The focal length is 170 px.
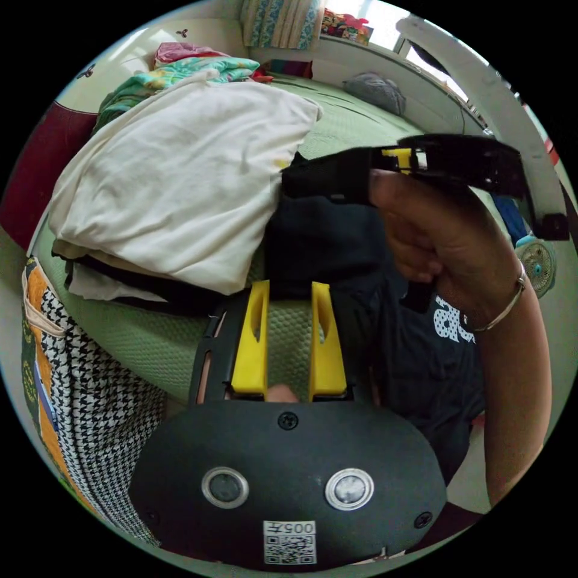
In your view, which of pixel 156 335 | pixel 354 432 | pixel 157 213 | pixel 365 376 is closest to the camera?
pixel 354 432

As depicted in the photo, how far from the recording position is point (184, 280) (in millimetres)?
99

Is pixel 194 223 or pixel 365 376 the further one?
pixel 194 223

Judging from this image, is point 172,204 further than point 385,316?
No

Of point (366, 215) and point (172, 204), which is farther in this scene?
point (366, 215)

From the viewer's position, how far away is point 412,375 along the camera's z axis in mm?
156

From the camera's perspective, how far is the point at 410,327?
16.6cm

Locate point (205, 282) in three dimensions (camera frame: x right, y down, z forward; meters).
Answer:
(-0.055, -0.007, 0.100)

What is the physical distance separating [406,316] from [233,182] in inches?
8.47

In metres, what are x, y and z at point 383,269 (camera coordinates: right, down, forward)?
(0.100, -0.026, 0.167)

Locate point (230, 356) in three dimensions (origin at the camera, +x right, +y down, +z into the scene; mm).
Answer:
(-28, 29, 72)

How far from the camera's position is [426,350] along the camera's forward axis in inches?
6.45

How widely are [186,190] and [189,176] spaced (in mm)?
15

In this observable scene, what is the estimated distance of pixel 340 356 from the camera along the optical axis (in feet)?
0.243

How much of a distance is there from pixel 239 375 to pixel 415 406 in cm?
22.3

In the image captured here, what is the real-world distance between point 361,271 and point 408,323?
3.34 inches

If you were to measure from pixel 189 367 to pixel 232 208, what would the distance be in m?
0.147

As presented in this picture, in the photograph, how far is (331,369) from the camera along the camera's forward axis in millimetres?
69

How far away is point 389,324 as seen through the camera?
15.9 centimetres

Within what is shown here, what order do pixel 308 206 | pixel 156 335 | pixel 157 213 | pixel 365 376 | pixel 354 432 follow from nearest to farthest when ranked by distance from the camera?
pixel 354 432
pixel 365 376
pixel 157 213
pixel 156 335
pixel 308 206

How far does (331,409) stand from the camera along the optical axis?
49 millimetres

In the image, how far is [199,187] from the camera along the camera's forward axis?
102 millimetres

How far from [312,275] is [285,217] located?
6.9 cm
